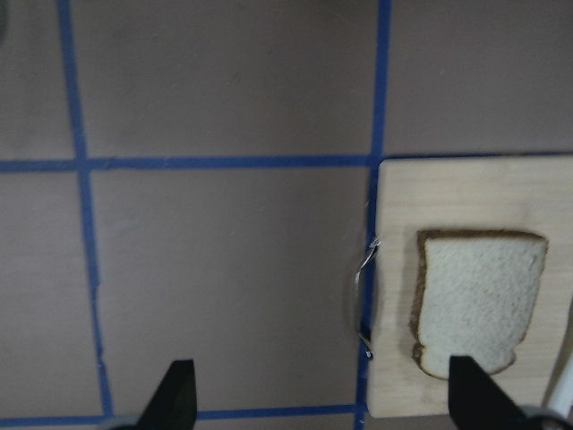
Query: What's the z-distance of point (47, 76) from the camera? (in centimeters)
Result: 31.4 cm or so.
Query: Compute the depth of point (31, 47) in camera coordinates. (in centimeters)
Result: Estimated at 30.9 cm.
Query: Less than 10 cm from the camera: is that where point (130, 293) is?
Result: No
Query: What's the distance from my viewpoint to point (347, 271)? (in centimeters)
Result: 36.8 cm or so.
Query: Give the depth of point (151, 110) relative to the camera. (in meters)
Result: Point (151, 110) sits about 0.324 m away.
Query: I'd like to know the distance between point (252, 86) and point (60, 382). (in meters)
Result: Approximately 0.316 m.
